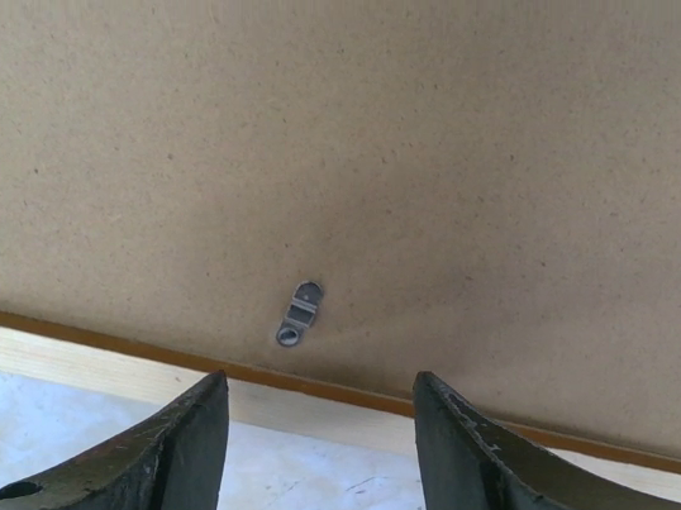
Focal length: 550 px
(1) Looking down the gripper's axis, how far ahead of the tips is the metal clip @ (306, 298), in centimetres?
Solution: Around 2.5 cm
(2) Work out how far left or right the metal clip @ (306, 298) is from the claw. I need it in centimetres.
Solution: Left: 0.4 cm
